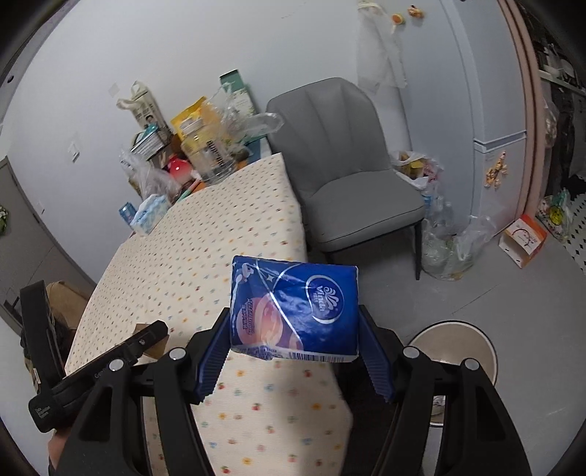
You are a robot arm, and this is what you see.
Prompt: Figure out whether the blue tissue pack at (x=293, y=311) or the round bin lid at (x=454, y=347) is nearer the camera. Return JSON.
Response: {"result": "blue tissue pack"}

Prompt: Depth estimate for the grey chair at (x=344, y=175), please. (Unit: centimeters) Return JSON.
Response: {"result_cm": 99.8}

Prompt: What's the range from the camera to pixel (x=285, y=330)? (Unit: centimeters) Return JSON.
Response: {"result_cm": 10.9}

Prompt: For this image, determine the depth of pixel (x=170, y=295). (Unit: centimeters) Return JSON.
Response: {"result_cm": 32.4}

Prompt: What is the true 3D distance from the grey chair at (x=344, y=175) to pixel (x=352, y=143)? (Unit: centimeters) Return JSON.
Response: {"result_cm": 16.1}

Prompt: distance from camera to pixel (x=245, y=81)? (Unit: centimeters) Return JSON.
Response: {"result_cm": 80.4}

Prompt: How far does pixel (x=303, y=200) sit from pixel (x=285, y=330)? (Unit: centimeters) Return JSON.
Response: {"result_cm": 88.6}

Prompt: Estimate the camera's range to pixel (x=295, y=163). (Unit: centimeters) Return JSON.
Response: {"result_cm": 91.8}

